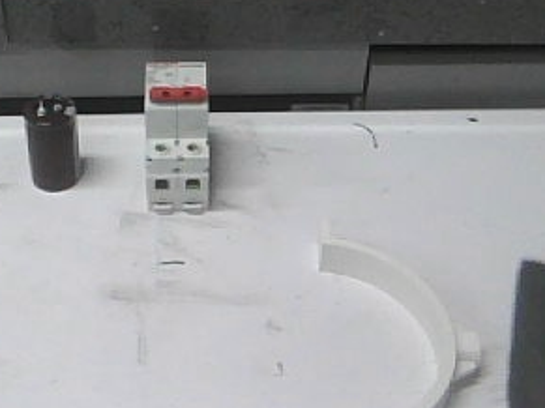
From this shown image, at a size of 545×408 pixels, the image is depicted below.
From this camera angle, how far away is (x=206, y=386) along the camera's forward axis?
0.45 metres

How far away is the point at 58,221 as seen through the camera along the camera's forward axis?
52.1cm

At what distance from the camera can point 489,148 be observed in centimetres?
59.2

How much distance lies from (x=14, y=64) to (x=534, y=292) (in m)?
0.51

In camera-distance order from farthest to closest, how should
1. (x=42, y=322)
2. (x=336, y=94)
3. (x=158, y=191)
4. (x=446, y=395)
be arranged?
(x=336, y=94), (x=158, y=191), (x=42, y=322), (x=446, y=395)

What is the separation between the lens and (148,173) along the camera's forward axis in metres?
0.51

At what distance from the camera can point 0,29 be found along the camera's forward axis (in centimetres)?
53.9

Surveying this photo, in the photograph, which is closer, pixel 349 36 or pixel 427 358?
pixel 427 358

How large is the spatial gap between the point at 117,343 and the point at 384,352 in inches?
5.18

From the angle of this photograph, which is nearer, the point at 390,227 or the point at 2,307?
the point at 2,307

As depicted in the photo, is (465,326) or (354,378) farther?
(465,326)

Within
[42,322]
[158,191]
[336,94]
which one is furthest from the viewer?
[336,94]

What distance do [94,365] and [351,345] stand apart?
126 millimetres

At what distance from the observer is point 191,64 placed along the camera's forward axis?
0.53 meters

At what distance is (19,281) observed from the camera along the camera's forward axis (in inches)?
19.15

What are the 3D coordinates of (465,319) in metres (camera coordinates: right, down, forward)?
(0.097, 0.057, 0.489)

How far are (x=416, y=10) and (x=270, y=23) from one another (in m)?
0.09

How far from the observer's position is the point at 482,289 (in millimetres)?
504

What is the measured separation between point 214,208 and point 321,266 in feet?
0.24

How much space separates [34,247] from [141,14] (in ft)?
0.50

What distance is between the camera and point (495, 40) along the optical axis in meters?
0.57

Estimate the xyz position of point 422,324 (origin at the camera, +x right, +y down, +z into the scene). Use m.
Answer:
(0.075, 0.060, 0.482)

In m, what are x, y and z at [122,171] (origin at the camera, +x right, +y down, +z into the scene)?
(-0.091, -0.020, 0.556)
